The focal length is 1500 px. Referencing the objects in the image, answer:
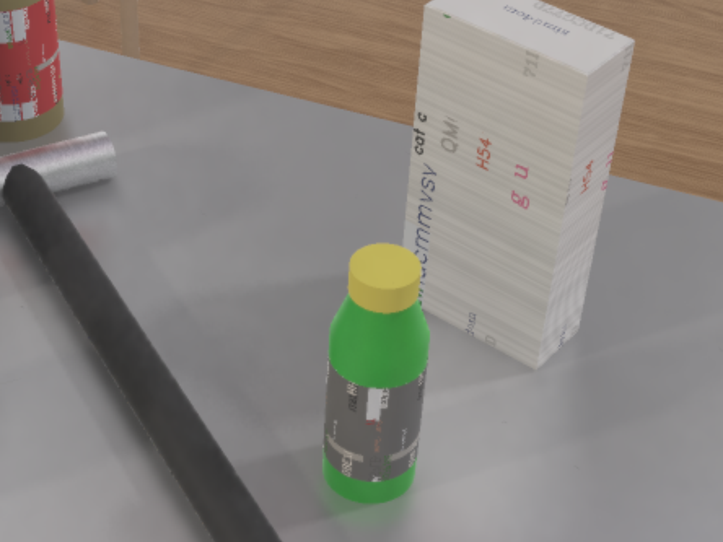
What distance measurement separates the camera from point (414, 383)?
2.120 feet

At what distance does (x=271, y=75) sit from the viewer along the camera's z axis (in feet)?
8.46

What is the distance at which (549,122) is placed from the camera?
0.68m

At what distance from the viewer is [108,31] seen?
2.66 metres

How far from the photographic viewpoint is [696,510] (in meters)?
0.69

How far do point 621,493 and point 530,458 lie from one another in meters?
0.05

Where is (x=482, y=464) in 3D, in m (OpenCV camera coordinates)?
(0.057, 0.092, 0.708)

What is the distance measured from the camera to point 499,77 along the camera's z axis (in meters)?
0.68

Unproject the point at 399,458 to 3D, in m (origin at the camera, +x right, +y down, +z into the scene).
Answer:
(0.017, 0.084, 0.672)

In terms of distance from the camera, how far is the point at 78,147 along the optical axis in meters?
0.85

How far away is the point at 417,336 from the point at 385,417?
0.136 ft

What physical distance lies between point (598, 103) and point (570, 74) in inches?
1.00

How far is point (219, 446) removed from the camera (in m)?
0.68

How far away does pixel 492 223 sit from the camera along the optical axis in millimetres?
729

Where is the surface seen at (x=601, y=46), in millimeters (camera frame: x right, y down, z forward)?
(107, -100, 668)

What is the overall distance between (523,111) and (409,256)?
0.10m
